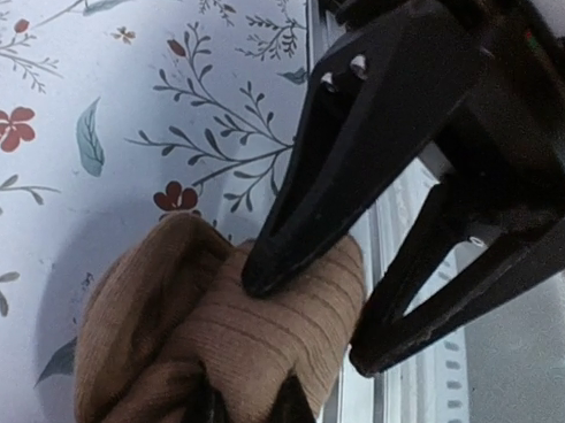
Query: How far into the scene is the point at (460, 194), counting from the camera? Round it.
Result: The picture puts the point at (460, 194) at a depth of 13 centimetres.
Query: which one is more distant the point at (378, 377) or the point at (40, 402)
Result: Comparing the point at (40, 402) and the point at (378, 377), the more distant object is the point at (378, 377).
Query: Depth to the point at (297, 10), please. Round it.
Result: The camera's distance to the point at (297, 10) comes out to 25 centimetres.
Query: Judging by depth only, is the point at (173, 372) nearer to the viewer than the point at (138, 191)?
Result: yes
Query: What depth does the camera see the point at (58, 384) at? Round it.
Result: The picture puts the point at (58, 384) at a depth of 8 centimetres.
